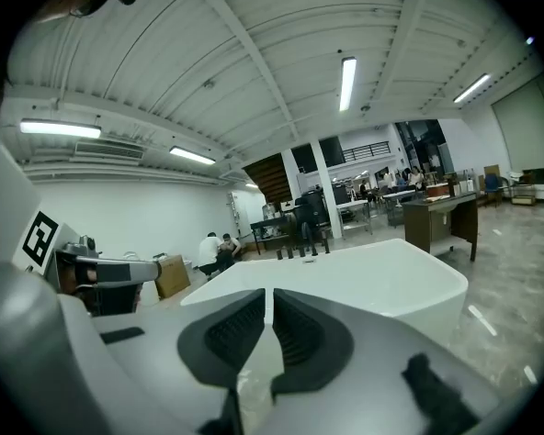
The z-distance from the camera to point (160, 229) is 2.9 m.
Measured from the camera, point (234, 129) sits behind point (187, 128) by 0.6 m.
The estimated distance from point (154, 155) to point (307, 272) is 3.8 m.
